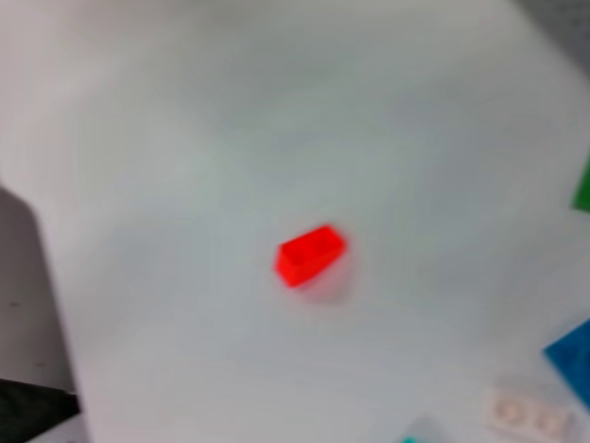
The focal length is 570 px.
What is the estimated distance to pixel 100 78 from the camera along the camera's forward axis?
0.41m

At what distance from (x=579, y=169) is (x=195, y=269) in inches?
8.04

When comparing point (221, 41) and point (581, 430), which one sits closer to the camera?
point (581, 430)

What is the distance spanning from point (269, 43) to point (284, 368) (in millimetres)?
205

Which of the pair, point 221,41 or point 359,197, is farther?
point 221,41

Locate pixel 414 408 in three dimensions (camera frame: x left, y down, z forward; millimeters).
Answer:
(-54, 84, 258)

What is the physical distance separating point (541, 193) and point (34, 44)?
381mm

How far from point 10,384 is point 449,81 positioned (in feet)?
3.09

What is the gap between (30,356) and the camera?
941 mm

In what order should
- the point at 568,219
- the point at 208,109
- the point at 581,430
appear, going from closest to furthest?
the point at 581,430 → the point at 568,219 → the point at 208,109

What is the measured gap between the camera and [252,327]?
0.30 metres

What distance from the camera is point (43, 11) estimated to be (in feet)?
1.50

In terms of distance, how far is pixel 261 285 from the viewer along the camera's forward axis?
306 mm

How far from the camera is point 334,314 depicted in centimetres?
28.7

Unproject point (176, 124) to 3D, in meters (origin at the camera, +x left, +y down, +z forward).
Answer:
(0.076, -0.062, 0.368)

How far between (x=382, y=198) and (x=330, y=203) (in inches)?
1.12

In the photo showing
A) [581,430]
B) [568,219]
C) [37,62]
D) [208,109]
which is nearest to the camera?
[581,430]

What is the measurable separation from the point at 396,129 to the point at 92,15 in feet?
0.86

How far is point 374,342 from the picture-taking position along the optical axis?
275 millimetres

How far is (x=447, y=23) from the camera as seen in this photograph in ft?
1.08

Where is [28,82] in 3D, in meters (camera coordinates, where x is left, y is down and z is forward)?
(0.196, -0.102, 0.429)

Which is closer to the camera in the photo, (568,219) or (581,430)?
(581,430)

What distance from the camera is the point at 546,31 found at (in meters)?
0.30
